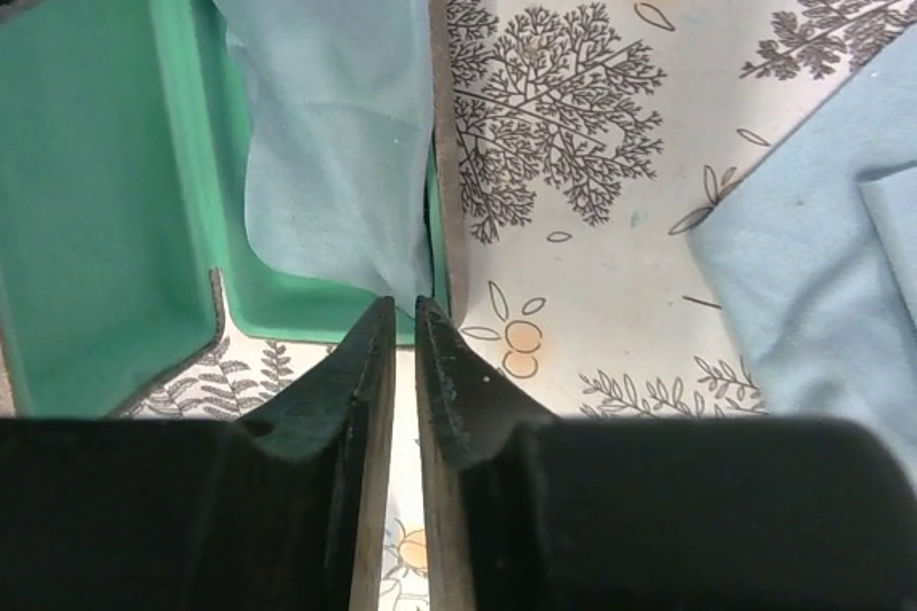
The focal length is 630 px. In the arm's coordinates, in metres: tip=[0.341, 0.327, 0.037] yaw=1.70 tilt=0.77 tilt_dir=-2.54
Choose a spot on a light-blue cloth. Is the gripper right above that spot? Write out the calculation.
Light-blue cloth: at (793, 256)
Where the gripper would land: (401, 317)
Error right in the picture ≈ 0.083 m
Error up in the picture ≈ 0.015 m
Picture right, in the arm's axes = (cos(yaw), sin(yaw)) = (cos(1.70), sin(1.70)) = (-0.129, 0.992)
Picture up, in the arm's axes = (-sin(yaw), cos(yaw)) = (-0.992, -0.129)
Move = error right × picture right + error up × picture up = 0.083 × (-0.129, 0.992) + 0.015 × (-0.992, -0.129) = (-0.026, 0.080) m
Target = tip + move = (0.341, 0.327) + (-0.026, 0.080) = (0.315, 0.407) m
Distance to move = √((-0.026)² + 0.080²) = 0.084 m
Lined up (within 0.02 m)? 0.084 ≥ 0.02, so no
